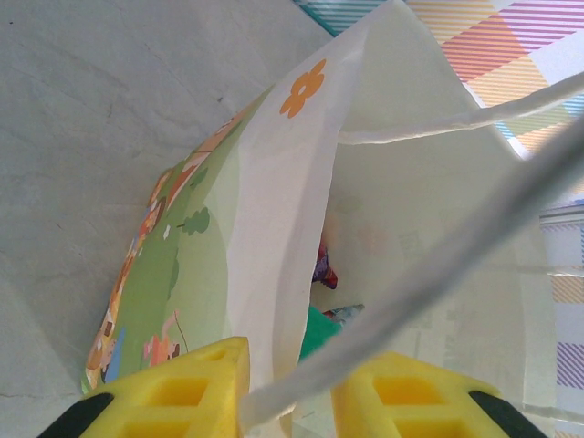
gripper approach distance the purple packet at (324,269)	18.5cm
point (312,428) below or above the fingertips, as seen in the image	below
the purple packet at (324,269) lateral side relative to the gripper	right
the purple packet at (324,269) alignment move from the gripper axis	right 3.1cm; down 9.7cm
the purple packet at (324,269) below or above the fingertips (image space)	above
